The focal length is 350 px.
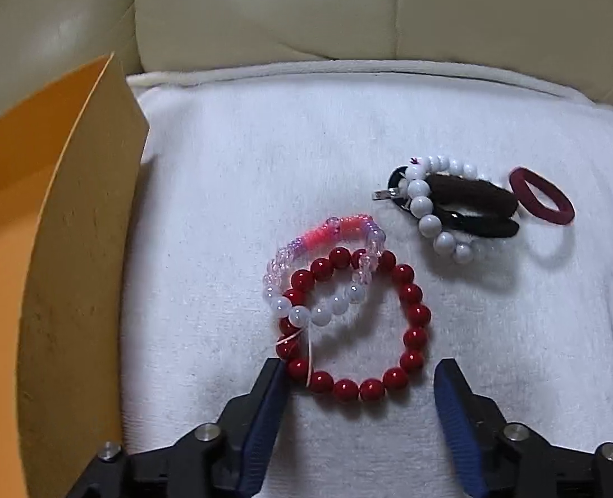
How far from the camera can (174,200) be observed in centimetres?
17.9

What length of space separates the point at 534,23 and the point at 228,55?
0.279 metres

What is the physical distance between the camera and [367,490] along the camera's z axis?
0.326 ft

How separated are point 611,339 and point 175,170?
0.849 feet

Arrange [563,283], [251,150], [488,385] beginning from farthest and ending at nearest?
[251,150] → [563,283] → [488,385]

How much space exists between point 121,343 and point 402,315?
4.89 inches

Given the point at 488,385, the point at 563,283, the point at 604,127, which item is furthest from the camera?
the point at 604,127

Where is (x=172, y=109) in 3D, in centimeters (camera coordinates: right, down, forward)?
(-10.6, -10.8, 23.8)

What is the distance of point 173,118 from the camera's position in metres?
0.230

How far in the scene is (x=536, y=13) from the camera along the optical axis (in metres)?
0.212

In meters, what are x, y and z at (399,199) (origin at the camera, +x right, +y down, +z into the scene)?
(0.044, -0.024, 0.161)

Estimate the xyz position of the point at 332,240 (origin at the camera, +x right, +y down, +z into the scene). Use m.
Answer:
(0.011, -0.004, 0.151)

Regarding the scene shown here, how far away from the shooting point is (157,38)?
263mm

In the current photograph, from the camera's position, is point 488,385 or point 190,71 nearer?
point 488,385

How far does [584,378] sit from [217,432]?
0.152 meters

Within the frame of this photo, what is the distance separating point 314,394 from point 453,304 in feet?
0.225

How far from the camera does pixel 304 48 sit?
0.826 ft

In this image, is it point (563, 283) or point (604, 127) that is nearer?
point (563, 283)

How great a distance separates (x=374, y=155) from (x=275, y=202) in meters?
0.063

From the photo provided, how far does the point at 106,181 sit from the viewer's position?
144 mm

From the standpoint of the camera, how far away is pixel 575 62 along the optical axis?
9.19 inches

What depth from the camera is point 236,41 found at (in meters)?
0.253

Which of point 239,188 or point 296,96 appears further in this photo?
point 296,96
